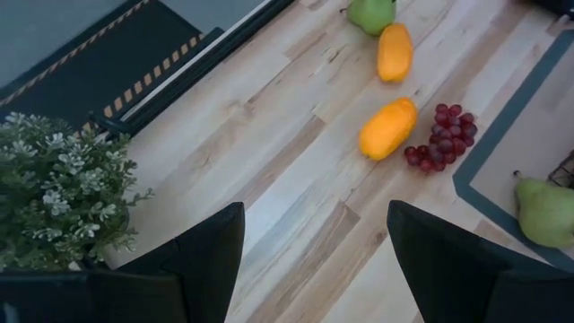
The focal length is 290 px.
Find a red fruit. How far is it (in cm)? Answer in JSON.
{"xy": [455, 110], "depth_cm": 43.9}
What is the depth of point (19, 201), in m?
0.253
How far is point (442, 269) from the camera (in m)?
0.074
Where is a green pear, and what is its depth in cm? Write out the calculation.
Pixel: (371, 13)
Edge pixels: (348, 17), (394, 17)
Span in pixels = 394 − 348 = 46 px
Actual span ≈ 8.3 cm
Depth = focal length × actual span / span in pixels = 290 × 8.3 / 46 = 52.3 cm
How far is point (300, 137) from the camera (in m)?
0.467
